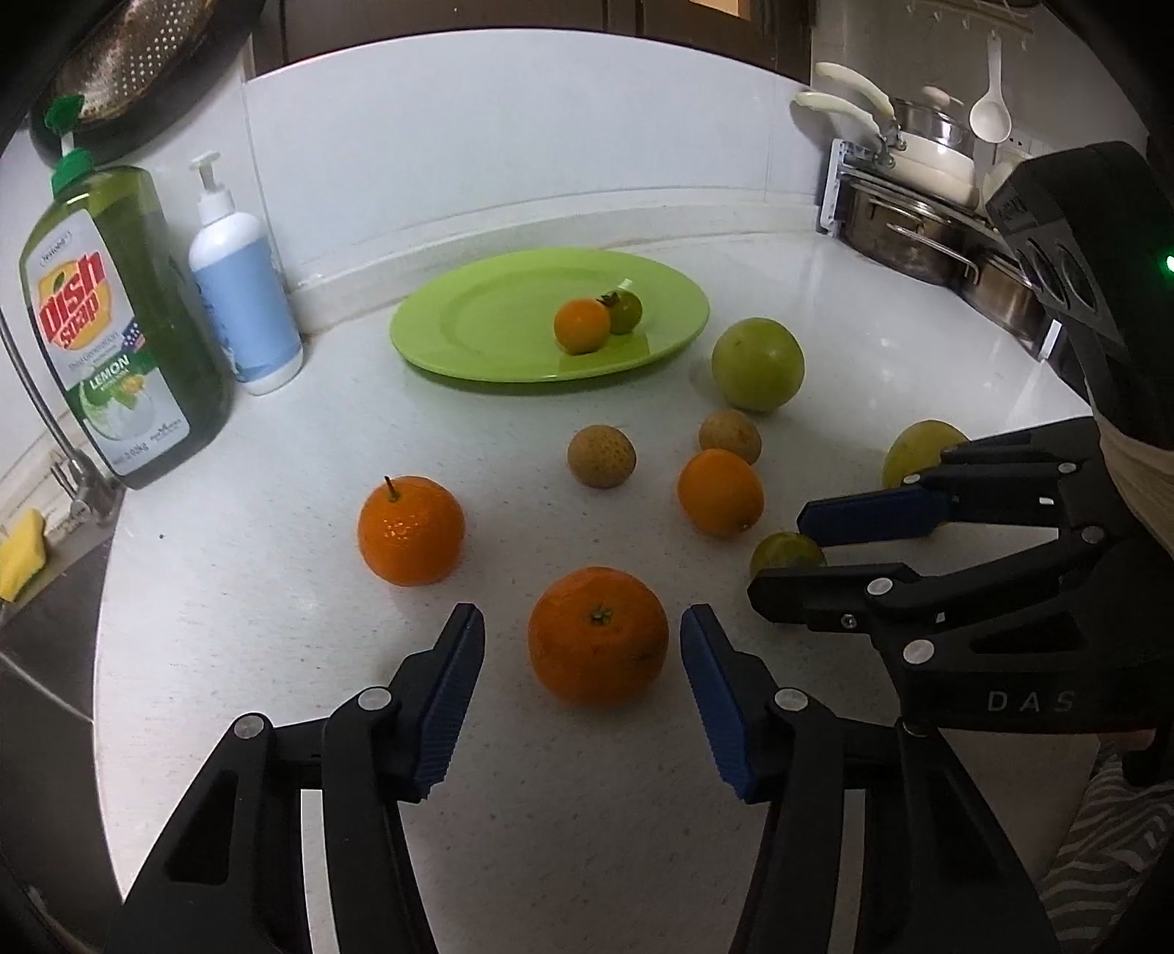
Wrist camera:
Q: To help someone find the stemmed orange @ (412,529), should I tell them to look right of the brown speckled fruit @ (600,456) in the image?
A: No.
Q: Scanning this photo from top to bottom, which do you reach first, the stemmed orange @ (412,529) or the small orange fruit @ (582,326)?
A: The small orange fruit.
Q: A tool is carried from the blue pump bottle @ (244,294) straight over to the small orange fruit @ (582,326). Does it head right or left in the picture?
A: Right.
Q: Is `depth(the small orange fruit @ (582,326)) - depth(the stemmed orange @ (412,529))` negative or positive?
A: Positive.
Q: Which of the mid-size orange @ (720,492) or the small orange fruit @ (582,326) sits with a smaller gap to the image's upper border?
A: The small orange fruit.
Q: A tight bounding box around the big green round fruit @ (758,364) must grow to also include the blue pump bottle @ (244,294). Which side edge has to be pushed outward, the right or left one?
A: Left.
